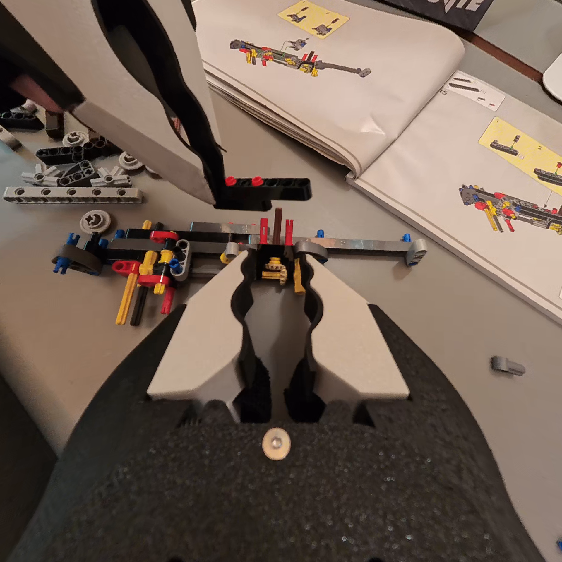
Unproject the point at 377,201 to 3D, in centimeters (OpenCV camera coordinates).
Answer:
(7.6, -6.3, 18.6)

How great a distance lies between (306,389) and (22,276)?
7.48 inches

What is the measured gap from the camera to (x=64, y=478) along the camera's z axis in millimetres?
48

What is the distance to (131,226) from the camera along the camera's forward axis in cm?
16.5

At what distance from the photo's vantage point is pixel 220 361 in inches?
2.80

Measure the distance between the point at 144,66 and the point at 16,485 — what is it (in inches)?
7.54

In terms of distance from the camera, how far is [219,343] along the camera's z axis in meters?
0.077

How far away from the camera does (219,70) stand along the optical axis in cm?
21.2

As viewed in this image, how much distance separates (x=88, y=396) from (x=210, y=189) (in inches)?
5.18

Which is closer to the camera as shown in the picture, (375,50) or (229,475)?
(229,475)

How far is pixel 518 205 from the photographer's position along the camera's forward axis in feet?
0.625

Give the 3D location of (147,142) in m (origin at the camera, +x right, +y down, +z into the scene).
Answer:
(-0.053, -0.055, 0.094)

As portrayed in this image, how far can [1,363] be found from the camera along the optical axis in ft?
0.435

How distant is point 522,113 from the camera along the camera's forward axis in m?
0.225

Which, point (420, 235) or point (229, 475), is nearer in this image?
point (229, 475)

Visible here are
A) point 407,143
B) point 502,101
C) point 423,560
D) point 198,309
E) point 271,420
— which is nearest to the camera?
point 423,560

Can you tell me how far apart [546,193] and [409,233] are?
12.9 cm

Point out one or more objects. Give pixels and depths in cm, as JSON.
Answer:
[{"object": "open instruction booklet", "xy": [334, 106], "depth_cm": 20.3}, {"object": "beam", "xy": [273, 190], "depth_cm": 11.6}, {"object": "brown axle", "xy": [277, 224], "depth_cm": 14.7}, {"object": "long lego assembly", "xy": [365, 243], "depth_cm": 16.5}]
